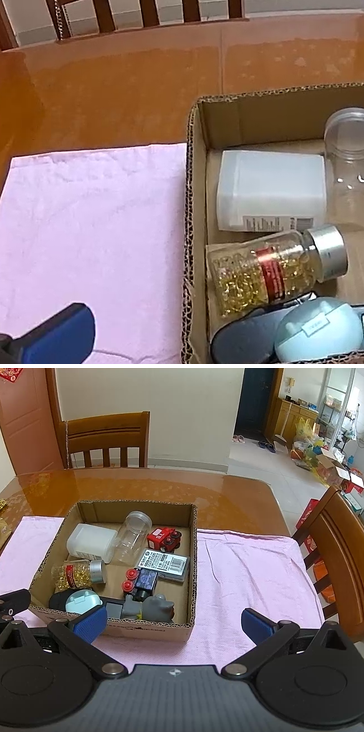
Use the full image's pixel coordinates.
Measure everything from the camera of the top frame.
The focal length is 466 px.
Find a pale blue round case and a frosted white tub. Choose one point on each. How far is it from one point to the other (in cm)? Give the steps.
Pale blue round case: at (316, 331), depth ~ 28.2 cm
Frosted white tub: at (272, 189), depth ~ 34.8 cm
Gap across the image ~ 9.4 cm
Depth gap = 34.8 - 28.2 = 6.6 cm
Distance = sqrt(gap across the image**2 + depth gap**2) = sqrt(9.4**2 + 6.6**2) = 11.5 cm
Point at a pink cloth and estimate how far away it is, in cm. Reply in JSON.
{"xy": [87, 227], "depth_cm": 40.1}
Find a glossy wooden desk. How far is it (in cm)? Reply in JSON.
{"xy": [126, 78], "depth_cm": 54.7}
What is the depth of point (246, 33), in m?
0.595
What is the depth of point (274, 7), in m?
2.132
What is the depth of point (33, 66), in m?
0.590
